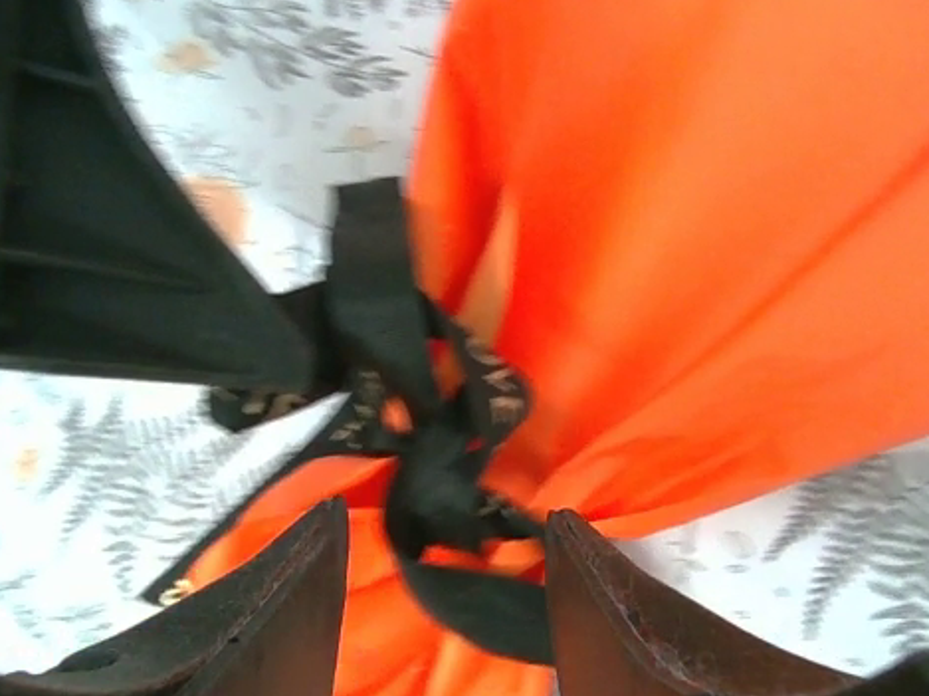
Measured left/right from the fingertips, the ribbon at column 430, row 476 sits 0.005 metres to the left.
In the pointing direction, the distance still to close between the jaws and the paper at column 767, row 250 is 0.104 metres.
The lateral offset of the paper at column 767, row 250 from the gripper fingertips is 0.093 metres to the right.
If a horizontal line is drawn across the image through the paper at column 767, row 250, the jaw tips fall below it.
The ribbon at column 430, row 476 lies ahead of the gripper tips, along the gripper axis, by 0.048 metres.
